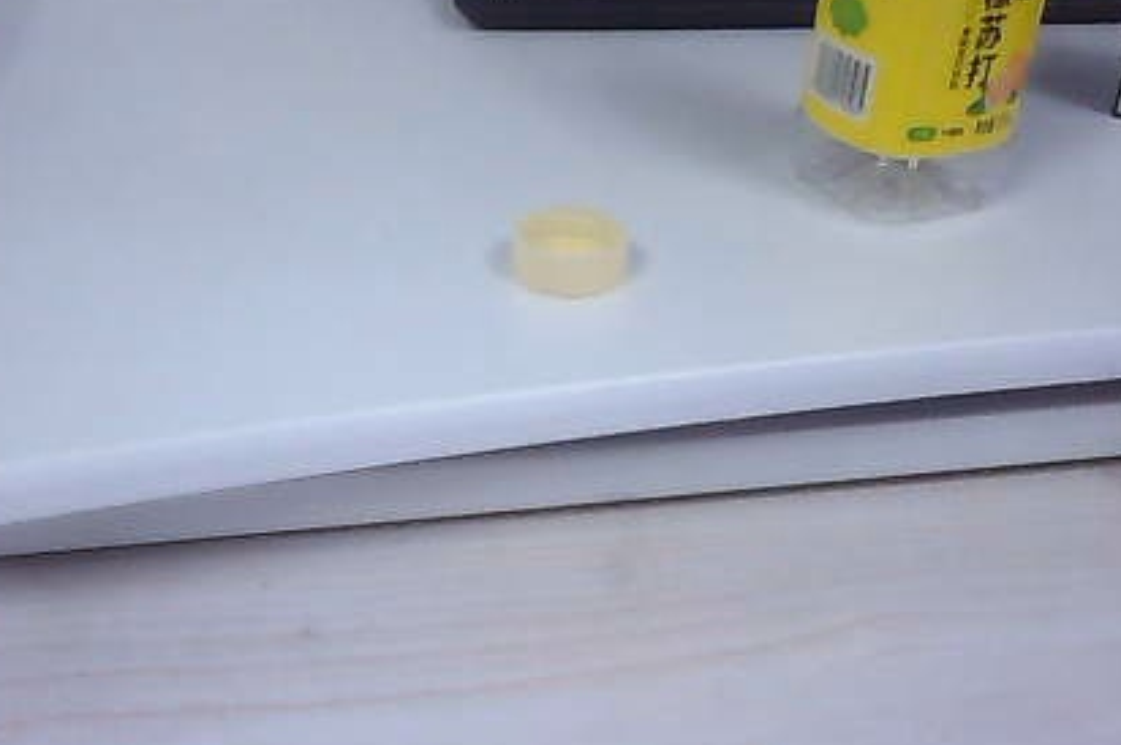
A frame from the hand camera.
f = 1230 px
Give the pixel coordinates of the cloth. No cloth visible.
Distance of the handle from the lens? No handle in view.
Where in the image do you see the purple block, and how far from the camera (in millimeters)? Not in this picture.
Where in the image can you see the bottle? (931, 6)
